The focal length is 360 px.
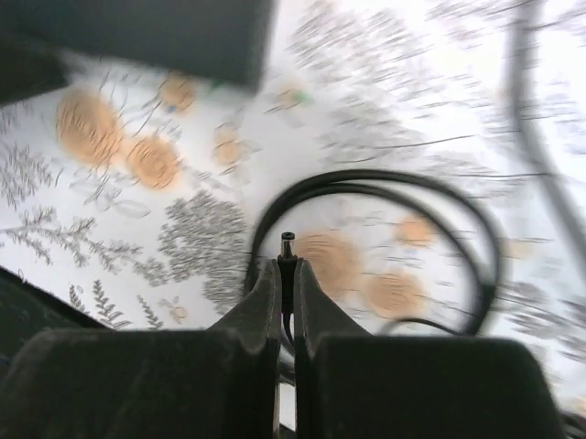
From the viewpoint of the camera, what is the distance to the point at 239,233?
196mm

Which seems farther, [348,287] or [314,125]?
[348,287]

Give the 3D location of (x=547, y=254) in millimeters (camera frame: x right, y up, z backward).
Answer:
(122, -15, -171)

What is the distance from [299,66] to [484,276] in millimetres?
137

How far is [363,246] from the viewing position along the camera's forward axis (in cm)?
18.6

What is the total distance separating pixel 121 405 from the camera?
3.0 centimetres

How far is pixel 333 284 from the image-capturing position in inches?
7.67

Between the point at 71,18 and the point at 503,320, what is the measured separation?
262 mm

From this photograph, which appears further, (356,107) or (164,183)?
(164,183)

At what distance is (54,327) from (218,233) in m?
0.145

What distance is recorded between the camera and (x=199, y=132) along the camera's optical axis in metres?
0.184

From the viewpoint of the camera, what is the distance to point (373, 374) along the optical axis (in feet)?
0.103

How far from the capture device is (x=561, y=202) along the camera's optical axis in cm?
16.4

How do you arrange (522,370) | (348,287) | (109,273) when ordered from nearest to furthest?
(522,370)
(348,287)
(109,273)

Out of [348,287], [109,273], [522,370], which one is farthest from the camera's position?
[109,273]

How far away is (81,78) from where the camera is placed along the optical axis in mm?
186

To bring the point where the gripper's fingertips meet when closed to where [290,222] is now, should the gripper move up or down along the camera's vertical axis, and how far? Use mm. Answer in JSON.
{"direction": "up", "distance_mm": 20}

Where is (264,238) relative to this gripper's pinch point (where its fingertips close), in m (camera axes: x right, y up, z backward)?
(-0.014, 0.011, -0.045)

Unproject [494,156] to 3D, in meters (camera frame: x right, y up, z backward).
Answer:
(0.092, 0.031, -0.163)

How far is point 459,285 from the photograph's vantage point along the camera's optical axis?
183 mm

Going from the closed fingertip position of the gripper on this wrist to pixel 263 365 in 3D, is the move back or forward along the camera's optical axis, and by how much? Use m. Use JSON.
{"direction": "back", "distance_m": 0.104}

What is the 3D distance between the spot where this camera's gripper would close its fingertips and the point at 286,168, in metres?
0.057

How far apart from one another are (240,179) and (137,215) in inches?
2.58

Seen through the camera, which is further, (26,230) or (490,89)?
(26,230)

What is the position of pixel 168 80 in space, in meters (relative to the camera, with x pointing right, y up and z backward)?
(-0.063, 0.072, -0.179)

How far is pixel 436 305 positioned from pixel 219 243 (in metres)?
0.121

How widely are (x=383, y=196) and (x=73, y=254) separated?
0.187 meters
